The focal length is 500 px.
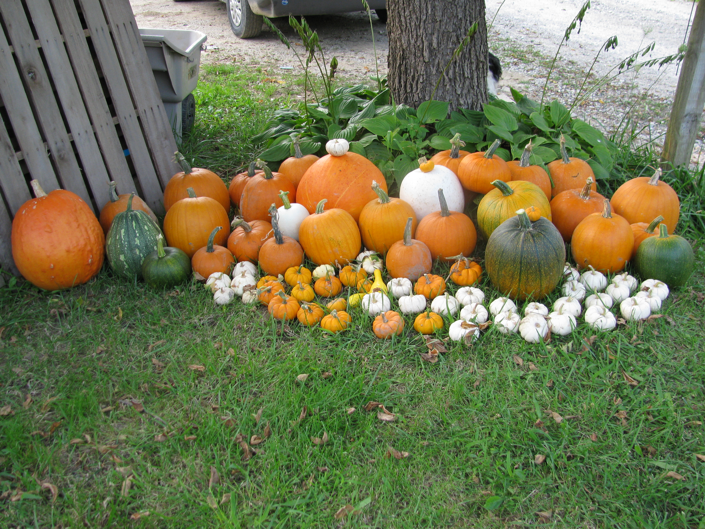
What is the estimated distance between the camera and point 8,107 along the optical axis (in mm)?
3188

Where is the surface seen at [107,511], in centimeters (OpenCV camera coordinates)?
(-99, 99, 203)

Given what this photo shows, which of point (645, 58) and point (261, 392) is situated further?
point (645, 58)

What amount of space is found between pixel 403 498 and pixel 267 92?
561 cm

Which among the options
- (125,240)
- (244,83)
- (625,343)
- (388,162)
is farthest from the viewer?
(244,83)

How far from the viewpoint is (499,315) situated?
9.16ft

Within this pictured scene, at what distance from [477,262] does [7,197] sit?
3.06m

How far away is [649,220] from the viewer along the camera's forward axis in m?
3.34

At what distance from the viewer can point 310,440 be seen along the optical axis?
7.44ft

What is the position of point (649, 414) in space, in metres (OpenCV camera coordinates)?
(1.37, 0.69, 2.33)

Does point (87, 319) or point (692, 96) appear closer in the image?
point (87, 319)

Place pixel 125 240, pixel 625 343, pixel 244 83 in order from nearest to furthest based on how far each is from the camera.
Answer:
pixel 625 343, pixel 125 240, pixel 244 83

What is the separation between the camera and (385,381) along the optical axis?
254cm

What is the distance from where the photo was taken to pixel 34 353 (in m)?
2.83

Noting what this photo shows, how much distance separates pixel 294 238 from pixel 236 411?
4.67 feet

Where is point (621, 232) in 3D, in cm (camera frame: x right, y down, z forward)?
(162, -19, 304)

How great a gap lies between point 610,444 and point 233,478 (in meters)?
1.62

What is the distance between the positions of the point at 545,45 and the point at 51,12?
23.2 ft

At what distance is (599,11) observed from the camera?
8.99 meters

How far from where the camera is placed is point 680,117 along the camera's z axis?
389 cm

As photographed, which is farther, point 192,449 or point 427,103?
point 427,103

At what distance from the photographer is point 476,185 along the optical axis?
3.51 meters

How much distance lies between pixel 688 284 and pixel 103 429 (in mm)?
3395
